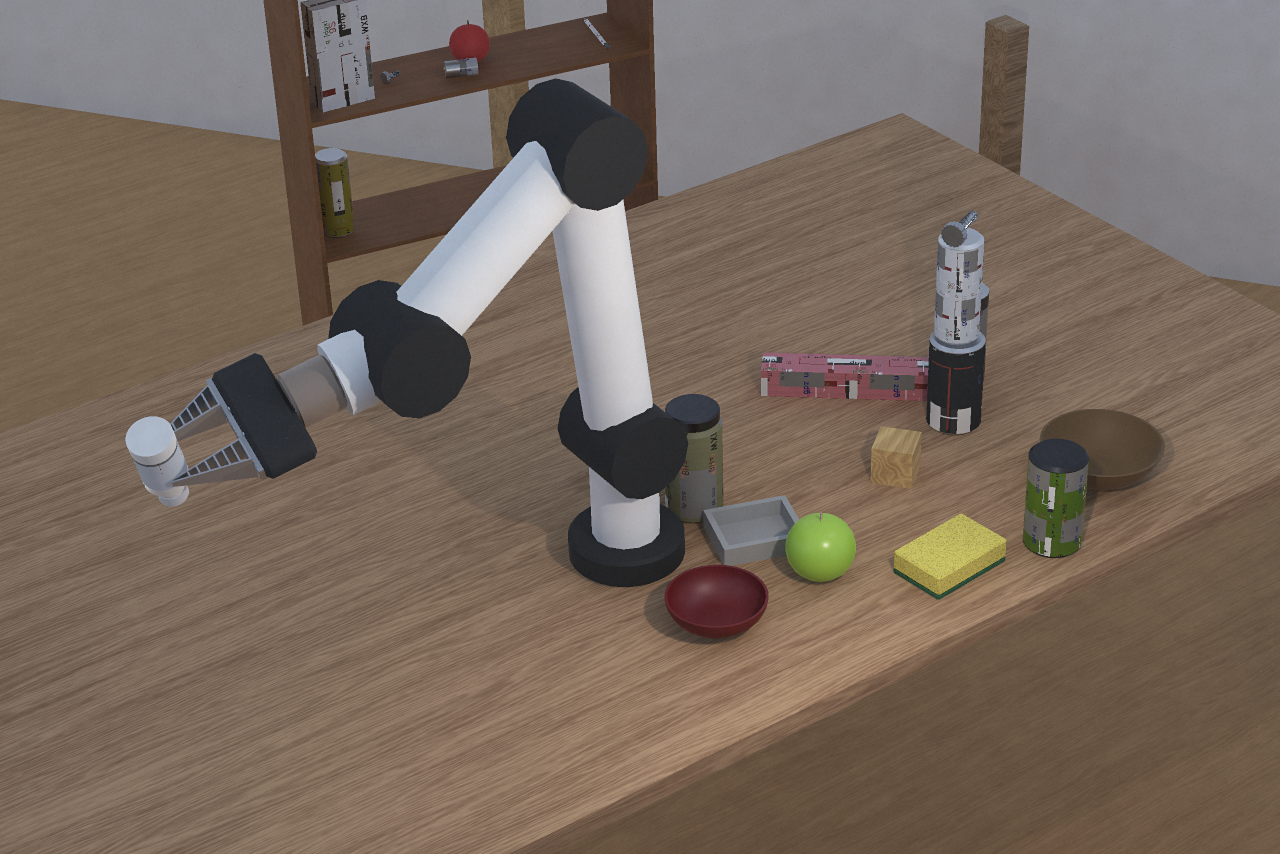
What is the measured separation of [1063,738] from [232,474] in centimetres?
189.0

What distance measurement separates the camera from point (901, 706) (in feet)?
12.85

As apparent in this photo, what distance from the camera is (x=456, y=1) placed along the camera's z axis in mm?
5318

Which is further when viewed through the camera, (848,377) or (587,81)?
(587,81)

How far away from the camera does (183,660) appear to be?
2.62 metres

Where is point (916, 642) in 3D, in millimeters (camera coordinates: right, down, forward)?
(295, 230, 2613)

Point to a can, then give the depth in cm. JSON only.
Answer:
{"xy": [955, 385], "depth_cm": 290.1}

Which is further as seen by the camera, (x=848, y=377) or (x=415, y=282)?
(x=848, y=377)

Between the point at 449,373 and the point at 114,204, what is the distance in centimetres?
324.5

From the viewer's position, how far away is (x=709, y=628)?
8.497ft

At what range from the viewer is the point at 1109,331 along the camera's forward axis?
3136 mm

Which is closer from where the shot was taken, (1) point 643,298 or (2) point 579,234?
(2) point 579,234

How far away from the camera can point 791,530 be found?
2.69 meters

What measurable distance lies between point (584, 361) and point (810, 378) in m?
0.51

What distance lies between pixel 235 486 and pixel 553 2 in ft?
8.37

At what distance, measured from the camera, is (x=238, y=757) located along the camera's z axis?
2.49 meters

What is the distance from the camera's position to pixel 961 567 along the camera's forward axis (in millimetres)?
2675

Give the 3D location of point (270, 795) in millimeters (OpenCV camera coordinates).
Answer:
(-368, 367, 2438)

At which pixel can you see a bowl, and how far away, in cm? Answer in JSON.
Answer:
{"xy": [1110, 445], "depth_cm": 289.7}
